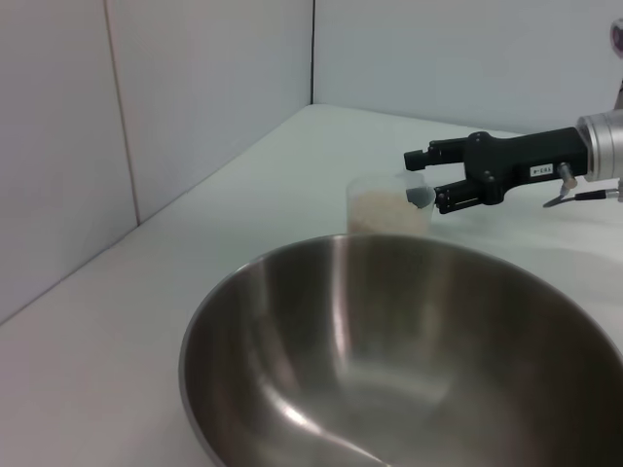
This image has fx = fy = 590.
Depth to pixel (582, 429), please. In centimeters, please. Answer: The camera is 31.1 cm from pixel (582, 429).
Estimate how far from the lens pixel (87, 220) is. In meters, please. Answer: It's 0.497 m away.
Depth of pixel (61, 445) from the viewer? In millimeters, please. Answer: Approximately 355 mm.
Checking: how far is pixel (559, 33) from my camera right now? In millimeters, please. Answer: About 704 mm from the camera.
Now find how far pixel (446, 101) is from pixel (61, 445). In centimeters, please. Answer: That's roughly 62.7 cm.
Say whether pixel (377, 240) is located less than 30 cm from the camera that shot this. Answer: No.
